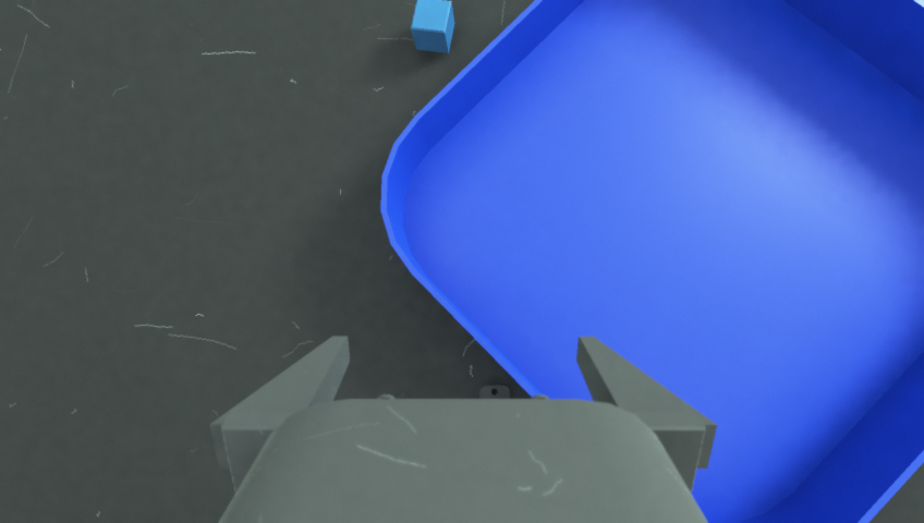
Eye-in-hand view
Operator: Estimate how much forward motion is left before the fingertips draw even with the tray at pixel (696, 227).
Robot: About 0.14 m.
Operator: Estimate how much forward motion is left before the fingertips draw even with the spot at pixel (129, 495).
Robot: About 0.09 m.
Operator: Estimate how much forward motion is left before the fingertips draw even with the cube.
Robot: About 0.20 m.
Operator: Estimate how much forward motion is left before the fingertips draw even with the spot at pixel (141, 338).
Robot: About 0.14 m.
